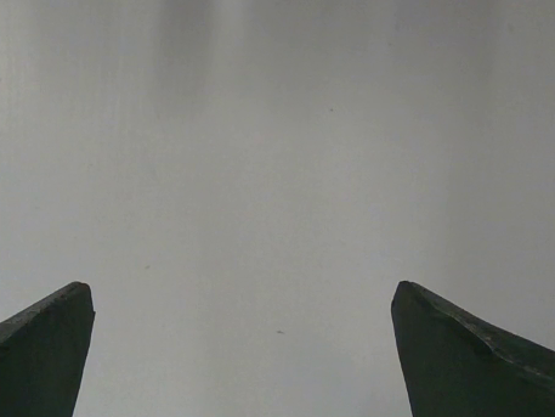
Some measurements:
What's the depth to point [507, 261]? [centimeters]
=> 23
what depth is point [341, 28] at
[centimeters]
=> 23
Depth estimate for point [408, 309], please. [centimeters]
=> 14
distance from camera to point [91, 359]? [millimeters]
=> 230
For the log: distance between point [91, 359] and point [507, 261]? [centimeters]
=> 19
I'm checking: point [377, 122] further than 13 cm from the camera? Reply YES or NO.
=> YES
